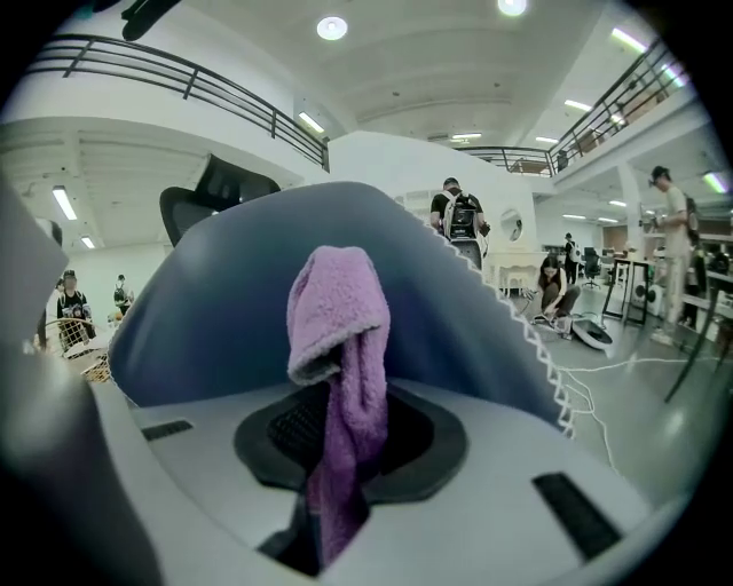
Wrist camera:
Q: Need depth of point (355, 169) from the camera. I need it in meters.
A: Point (355, 169) sits about 2.80 m away.
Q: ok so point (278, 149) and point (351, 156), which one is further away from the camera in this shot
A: Point (351, 156) is farther.
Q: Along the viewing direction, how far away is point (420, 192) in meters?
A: 2.40 m.
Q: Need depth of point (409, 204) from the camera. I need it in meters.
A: The camera is 2.50 m from point (409, 204).
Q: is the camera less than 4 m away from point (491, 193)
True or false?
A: true
